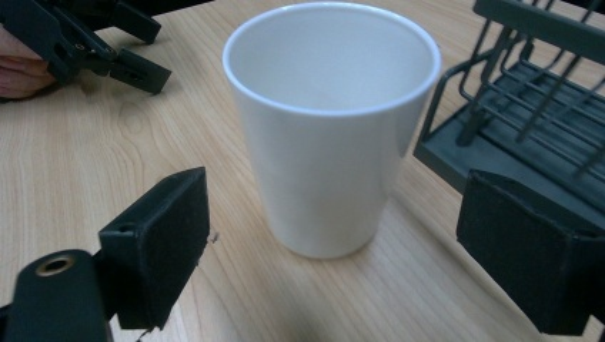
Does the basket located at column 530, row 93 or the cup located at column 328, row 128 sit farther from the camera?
the basket
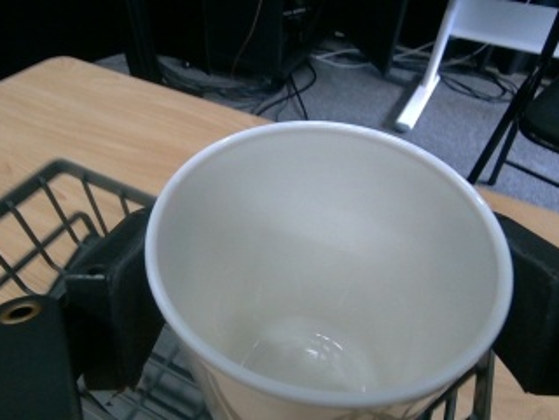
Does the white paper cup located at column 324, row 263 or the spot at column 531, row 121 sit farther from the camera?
the spot at column 531, row 121
